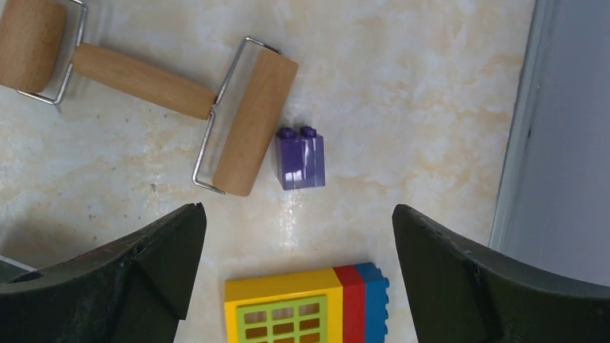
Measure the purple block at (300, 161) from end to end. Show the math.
True size ≈ 4.0 cm
Opposite edges: (299, 135), (302, 187)
Apparent size = sqrt((302 - 299)^2 + (187 - 135)^2) = 52 px
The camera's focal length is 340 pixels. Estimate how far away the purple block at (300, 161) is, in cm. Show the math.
Depth = focal length * true size / apparent size = 340 * 4.0 / 52 = 26.2 cm
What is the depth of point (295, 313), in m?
0.28
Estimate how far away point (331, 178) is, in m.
0.29
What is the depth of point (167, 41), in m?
0.25
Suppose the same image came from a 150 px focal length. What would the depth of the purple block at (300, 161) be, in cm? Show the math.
Depth = focal length * true size / apparent size = 150 * 4.0 / 52 = 11.5 cm
